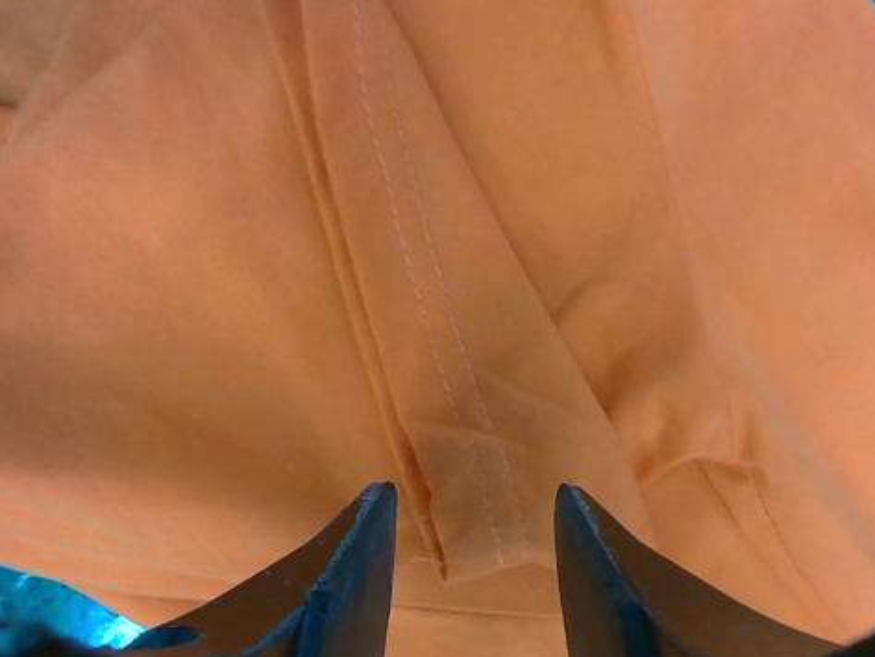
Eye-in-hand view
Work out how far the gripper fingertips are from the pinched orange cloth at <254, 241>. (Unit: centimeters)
7.3 cm
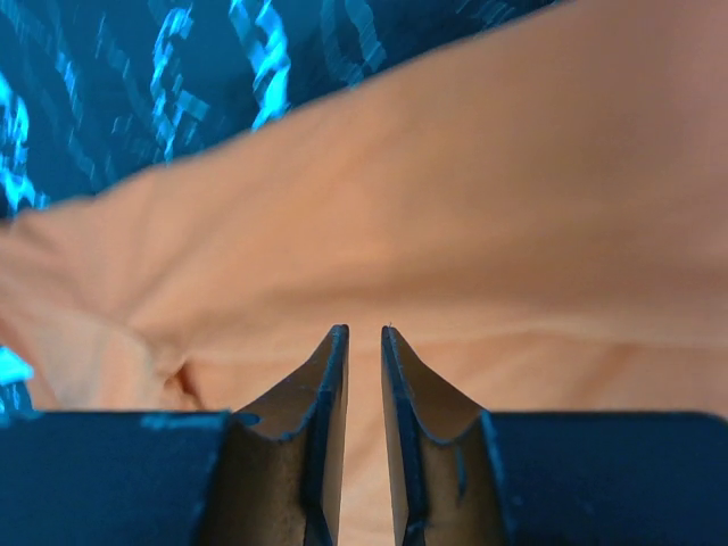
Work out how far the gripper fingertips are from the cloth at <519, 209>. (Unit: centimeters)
8.3 cm
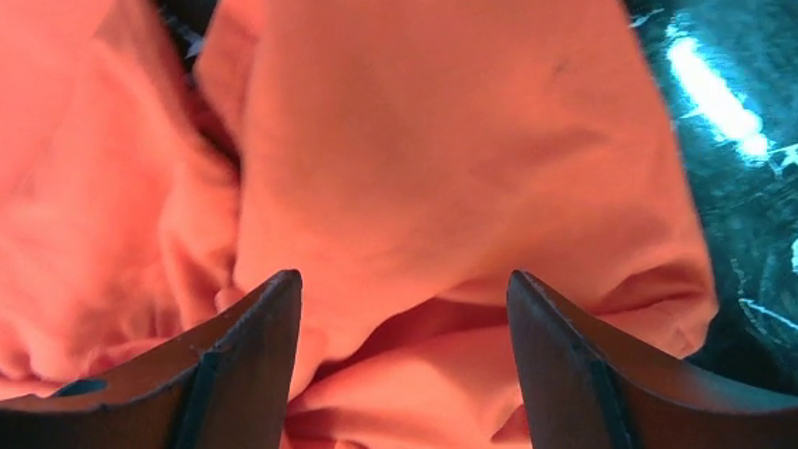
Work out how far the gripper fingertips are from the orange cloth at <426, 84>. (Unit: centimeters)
5.8 cm
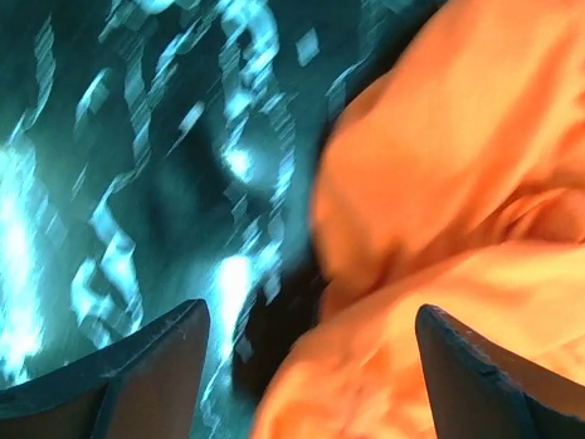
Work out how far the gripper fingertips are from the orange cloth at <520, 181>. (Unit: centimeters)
14.3 cm
